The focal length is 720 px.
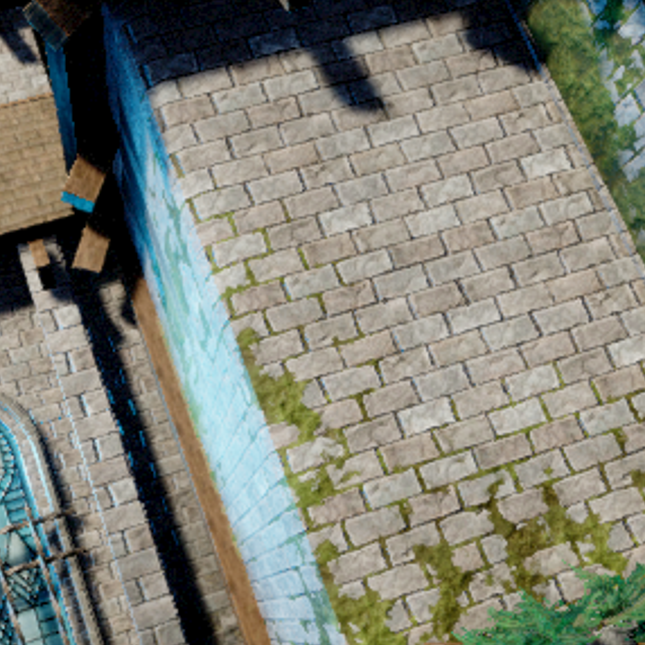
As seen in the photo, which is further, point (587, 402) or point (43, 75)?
point (43, 75)

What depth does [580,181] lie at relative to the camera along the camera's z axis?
602 centimetres

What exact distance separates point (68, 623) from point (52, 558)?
0.71 m

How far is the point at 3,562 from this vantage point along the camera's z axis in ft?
21.8

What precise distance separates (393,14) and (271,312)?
2664mm

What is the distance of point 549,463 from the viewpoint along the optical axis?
5085 mm

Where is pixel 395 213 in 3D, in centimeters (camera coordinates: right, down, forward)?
(47, -73, 556)

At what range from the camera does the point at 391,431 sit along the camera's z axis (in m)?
4.91

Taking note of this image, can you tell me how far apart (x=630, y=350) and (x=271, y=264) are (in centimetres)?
257

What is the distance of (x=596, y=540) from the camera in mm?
4949

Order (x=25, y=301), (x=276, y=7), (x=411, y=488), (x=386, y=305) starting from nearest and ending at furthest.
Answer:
(x=411, y=488) → (x=386, y=305) → (x=276, y=7) → (x=25, y=301)

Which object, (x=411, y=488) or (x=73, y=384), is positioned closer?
(x=411, y=488)

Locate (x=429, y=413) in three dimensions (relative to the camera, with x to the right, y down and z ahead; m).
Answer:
(0.69, 0.64, 5.02)

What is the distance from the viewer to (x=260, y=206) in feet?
17.5

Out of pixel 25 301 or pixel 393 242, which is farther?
pixel 25 301

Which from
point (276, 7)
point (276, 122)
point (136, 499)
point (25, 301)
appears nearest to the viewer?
point (276, 122)

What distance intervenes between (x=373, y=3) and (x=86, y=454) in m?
4.56

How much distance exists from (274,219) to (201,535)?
3.56 meters

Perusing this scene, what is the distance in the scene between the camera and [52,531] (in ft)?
22.4

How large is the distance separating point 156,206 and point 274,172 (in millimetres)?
1213

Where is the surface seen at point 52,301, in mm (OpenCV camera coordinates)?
(-2824, -226, 7344)

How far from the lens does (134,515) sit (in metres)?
6.69

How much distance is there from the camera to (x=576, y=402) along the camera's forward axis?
5.31m
